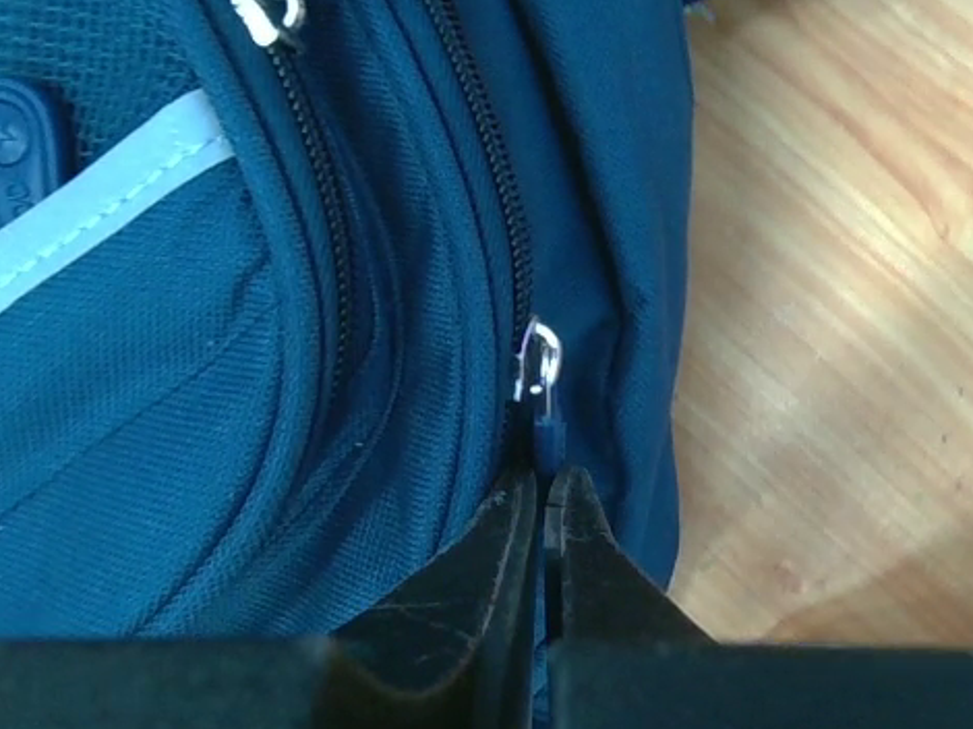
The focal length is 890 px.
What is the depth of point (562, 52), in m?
0.144
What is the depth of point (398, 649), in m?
0.074
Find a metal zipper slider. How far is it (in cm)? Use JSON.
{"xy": [539, 346], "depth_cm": 13.5}
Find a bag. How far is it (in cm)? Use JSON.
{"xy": [168, 210], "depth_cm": 11.8}
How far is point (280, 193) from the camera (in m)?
0.111
